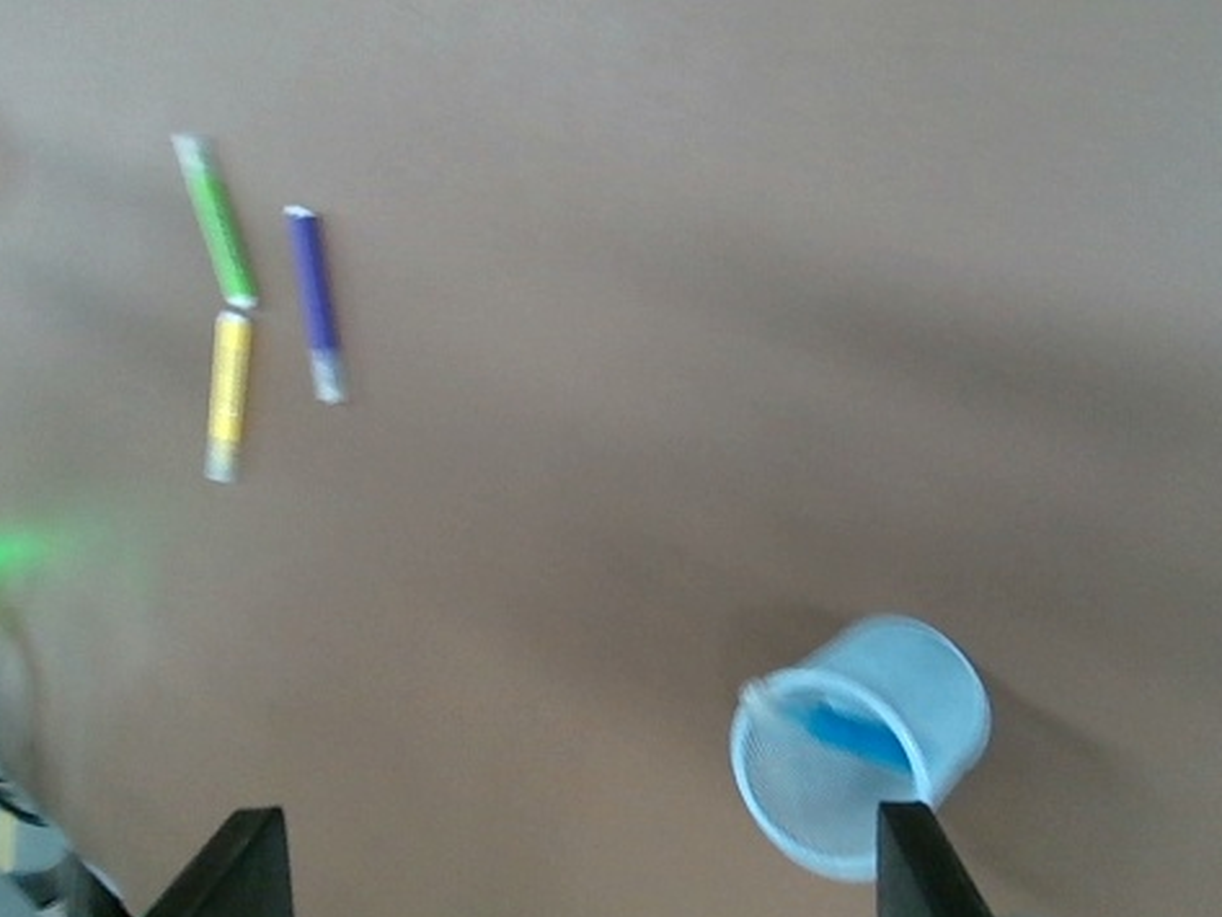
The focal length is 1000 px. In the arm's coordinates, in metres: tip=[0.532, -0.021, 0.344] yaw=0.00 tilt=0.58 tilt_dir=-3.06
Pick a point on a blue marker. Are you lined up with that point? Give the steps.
Blue marker: at (851, 737)
Where the gripper would land: (1041, 481)
Error right in the image ≈ -0.071 m
Error up in the image ≈ -0.124 m
Image right, in the arm's axes = (cos(yaw), sin(yaw)) = (cos(0.00), sin(0.00)) = (1.000, 0.000)
Image up, in the arm's axes = (-sin(yaw), cos(yaw)) = (0.000, 1.000)
Move = error right × image right + error up × image up = -0.071 × (1.000, 0.000) + (-0.124) × (0.000, 1.000) = (-0.071, -0.124) m
New position = tip + move = (0.532, -0.021) + (-0.071, -0.124) = (0.461, -0.145) m
Distance to move = √((-0.071)² + (-0.124)²) = 0.143 m
Lined up (within 0.02 m)? 0.143 ≥ 0.02, so no
